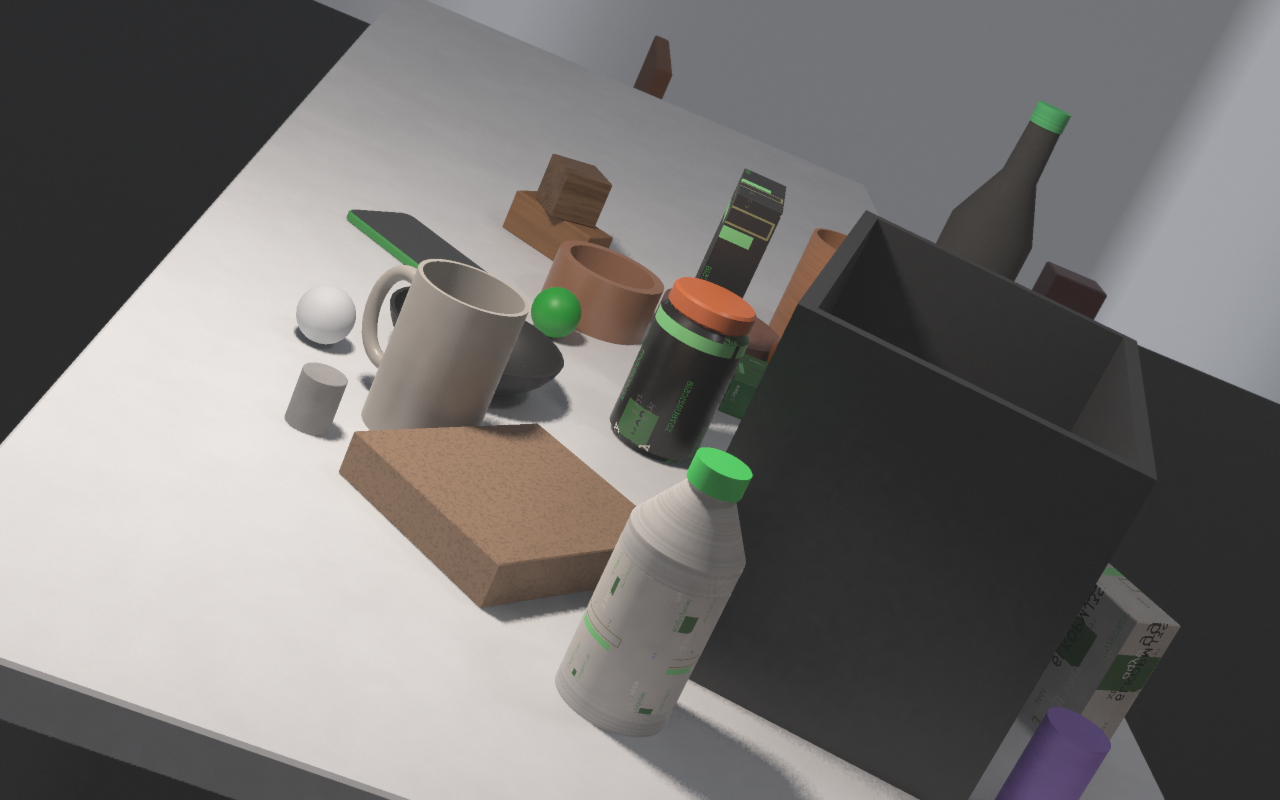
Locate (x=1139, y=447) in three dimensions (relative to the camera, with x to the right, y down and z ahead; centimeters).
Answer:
(26.2, 2.5, 88.0)

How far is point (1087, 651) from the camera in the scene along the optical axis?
1033 millimetres

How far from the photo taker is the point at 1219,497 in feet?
15.141

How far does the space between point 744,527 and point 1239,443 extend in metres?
4.736

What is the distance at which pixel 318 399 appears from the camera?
3.274 feet

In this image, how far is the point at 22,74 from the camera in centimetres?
370.8

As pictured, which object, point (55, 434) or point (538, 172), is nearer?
point (55, 434)

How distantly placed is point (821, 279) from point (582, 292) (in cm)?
45.8

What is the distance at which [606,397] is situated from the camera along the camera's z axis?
1.260m

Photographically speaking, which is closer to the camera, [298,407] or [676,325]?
[298,407]

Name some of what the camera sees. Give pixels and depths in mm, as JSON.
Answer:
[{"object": "ball", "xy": [556, 312], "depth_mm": 1303}]

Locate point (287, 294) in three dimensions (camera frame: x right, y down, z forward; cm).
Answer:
(-24.9, -7.5, 118.7)

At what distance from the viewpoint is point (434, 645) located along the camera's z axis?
0.855 meters

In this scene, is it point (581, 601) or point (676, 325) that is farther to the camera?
point (676, 325)

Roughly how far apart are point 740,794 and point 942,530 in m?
0.171

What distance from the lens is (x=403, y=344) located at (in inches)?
40.36

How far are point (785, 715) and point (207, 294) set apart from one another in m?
0.490

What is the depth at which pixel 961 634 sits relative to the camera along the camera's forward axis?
0.885 meters
